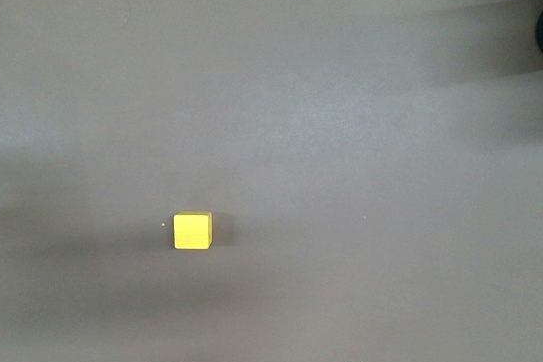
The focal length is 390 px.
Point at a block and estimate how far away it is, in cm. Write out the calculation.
Position in the image: (193, 232)
Endpoints: (173, 231), (212, 231)
Span in pixels = 212 - 173 = 39 px
Real span ~ 5.5 cm
Depth = focal length * real span / span in pixels = 390 * 5.5 / 39 = 55.0 cm
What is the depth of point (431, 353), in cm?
62.6
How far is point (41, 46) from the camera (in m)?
0.557
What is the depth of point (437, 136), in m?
0.563
